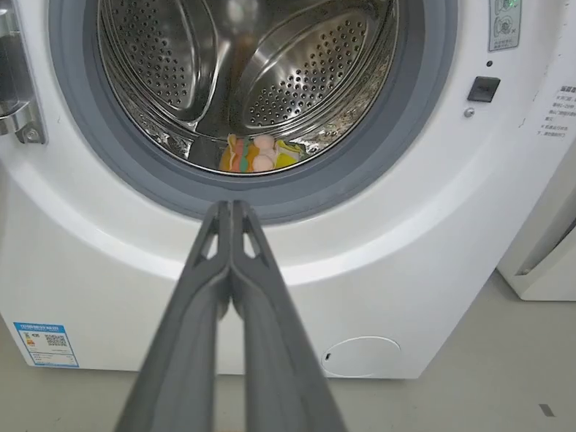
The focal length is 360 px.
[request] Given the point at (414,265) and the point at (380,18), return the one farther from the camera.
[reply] the point at (380,18)
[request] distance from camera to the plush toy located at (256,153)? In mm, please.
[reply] 560 millimetres
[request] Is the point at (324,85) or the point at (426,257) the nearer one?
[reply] the point at (426,257)
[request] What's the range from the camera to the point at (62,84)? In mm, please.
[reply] 284 millimetres
